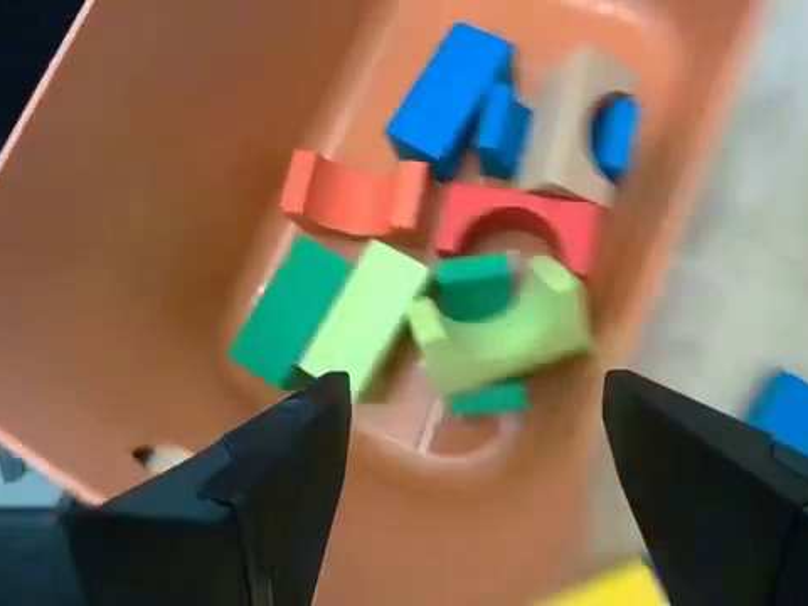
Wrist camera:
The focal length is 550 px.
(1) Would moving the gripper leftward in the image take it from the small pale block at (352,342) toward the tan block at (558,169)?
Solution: no
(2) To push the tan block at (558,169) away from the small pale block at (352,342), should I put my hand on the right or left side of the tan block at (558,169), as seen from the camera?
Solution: left
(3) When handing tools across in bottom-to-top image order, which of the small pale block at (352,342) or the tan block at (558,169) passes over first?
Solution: the small pale block
